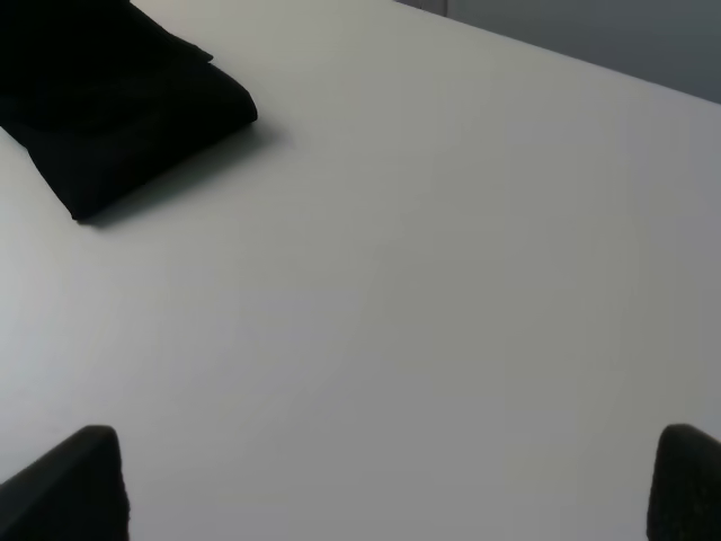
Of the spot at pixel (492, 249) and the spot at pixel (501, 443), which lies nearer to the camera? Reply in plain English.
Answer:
The nearer one is the spot at pixel (501, 443).
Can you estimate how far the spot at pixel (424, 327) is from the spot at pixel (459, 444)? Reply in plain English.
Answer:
Close to 8.5 centimetres.
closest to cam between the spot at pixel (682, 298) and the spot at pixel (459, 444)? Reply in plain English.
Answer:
The spot at pixel (459, 444) is closer.
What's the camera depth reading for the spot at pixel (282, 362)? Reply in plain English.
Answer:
It's about 42.3 centimetres away.
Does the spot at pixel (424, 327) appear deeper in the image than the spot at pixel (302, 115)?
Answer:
no
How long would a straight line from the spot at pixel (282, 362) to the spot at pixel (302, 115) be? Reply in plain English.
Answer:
Around 22.4 centimetres.
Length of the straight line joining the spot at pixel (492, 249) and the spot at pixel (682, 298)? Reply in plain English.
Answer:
12.6 centimetres
